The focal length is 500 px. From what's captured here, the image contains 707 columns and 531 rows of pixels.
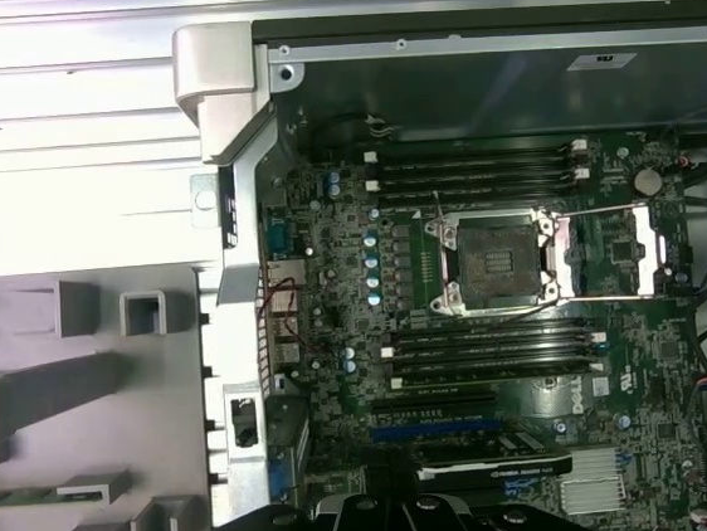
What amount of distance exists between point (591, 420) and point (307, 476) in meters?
0.21

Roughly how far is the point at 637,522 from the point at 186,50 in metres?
0.41

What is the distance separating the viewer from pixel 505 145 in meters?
0.36

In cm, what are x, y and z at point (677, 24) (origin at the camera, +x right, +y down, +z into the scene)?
(14.2, -10.5, 21.6)

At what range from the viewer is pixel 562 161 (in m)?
0.36

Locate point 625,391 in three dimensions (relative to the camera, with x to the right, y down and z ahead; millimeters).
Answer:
(198, 92, 355)

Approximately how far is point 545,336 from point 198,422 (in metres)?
0.26

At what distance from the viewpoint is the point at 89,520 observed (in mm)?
356

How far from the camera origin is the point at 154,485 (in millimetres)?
359

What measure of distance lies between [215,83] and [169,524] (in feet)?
0.98

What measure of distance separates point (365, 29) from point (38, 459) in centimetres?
36.8

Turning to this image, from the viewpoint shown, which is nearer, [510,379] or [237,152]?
[237,152]

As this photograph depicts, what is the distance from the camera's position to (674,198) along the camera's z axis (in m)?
0.36

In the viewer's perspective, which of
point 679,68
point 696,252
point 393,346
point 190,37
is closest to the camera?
point 190,37

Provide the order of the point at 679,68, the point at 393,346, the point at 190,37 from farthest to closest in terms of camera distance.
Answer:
the point at 393,346
the point at 679,68
the point at 190,37

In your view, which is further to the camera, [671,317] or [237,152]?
[671,317]

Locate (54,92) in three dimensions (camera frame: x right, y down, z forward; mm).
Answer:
(-228, -132, 382)

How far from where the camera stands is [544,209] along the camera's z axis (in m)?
0.36

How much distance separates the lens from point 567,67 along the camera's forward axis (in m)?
0.26

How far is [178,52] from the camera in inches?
8.53

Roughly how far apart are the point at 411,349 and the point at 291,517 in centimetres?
25.1

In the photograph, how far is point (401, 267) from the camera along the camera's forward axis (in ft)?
1.16

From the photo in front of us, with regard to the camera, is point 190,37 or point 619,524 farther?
point 619,524
